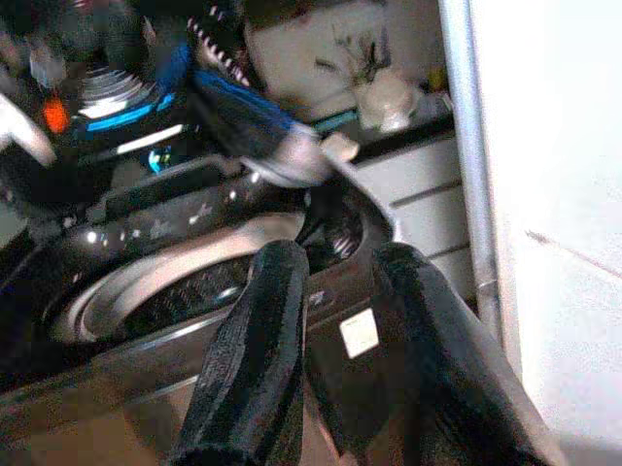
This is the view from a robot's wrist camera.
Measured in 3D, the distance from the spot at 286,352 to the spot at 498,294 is 0.42 metres.
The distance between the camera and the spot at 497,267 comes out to 0.40 metres.
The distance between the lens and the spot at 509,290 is 0.40 metres.
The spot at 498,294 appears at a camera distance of 0.42 metres.
